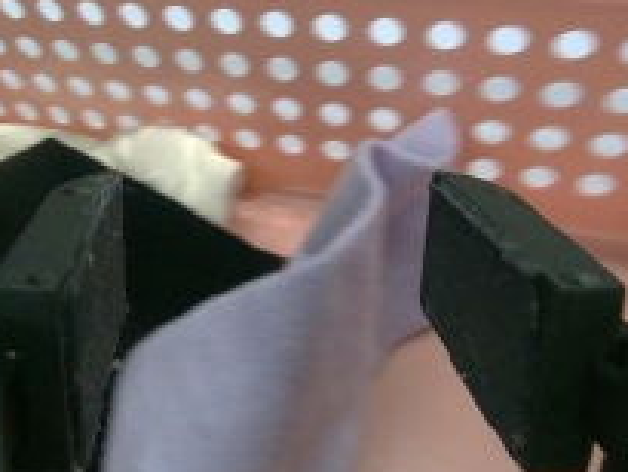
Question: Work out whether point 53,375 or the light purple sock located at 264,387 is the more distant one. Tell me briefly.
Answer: The light purple sock located at 264,387 is farther.

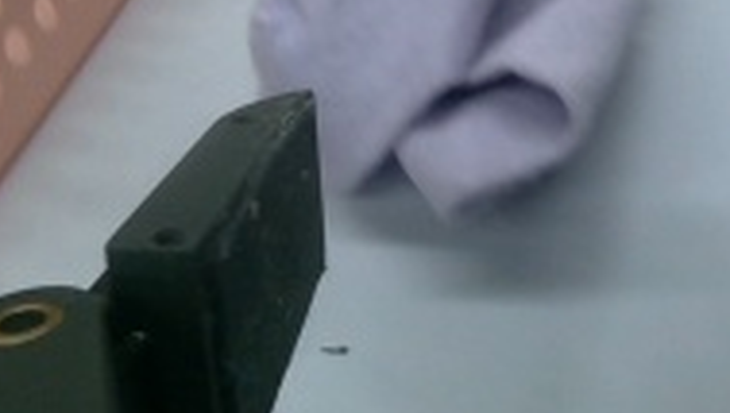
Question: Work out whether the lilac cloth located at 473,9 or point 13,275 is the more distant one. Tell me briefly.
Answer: Point 13,275 is farther.

